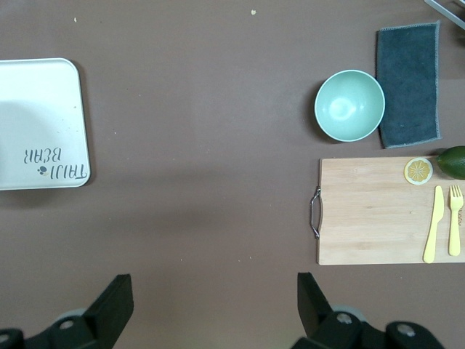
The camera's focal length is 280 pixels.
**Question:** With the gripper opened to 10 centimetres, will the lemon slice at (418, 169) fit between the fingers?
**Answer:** yep

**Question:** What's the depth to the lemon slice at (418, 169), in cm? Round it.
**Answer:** 59 centimetres

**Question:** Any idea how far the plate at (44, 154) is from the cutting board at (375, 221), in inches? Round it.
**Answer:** 29 inches

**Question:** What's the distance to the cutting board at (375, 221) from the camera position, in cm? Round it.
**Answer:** 61 centimetres

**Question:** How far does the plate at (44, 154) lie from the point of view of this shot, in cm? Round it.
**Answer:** 60 centimetres

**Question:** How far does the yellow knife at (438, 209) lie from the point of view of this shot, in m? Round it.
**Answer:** 0.60 metres

